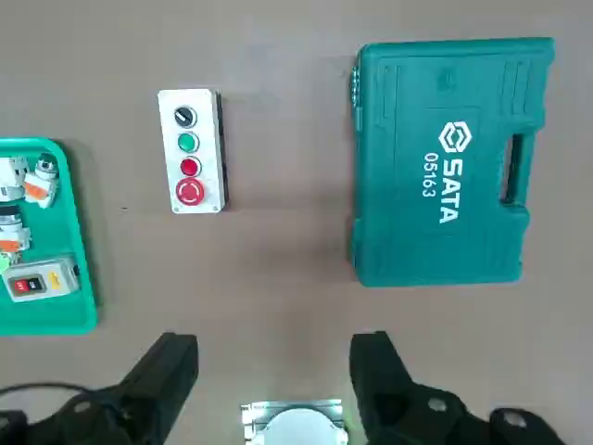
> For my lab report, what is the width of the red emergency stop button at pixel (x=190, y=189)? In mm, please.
38
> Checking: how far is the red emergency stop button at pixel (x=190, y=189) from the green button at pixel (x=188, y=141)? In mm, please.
65
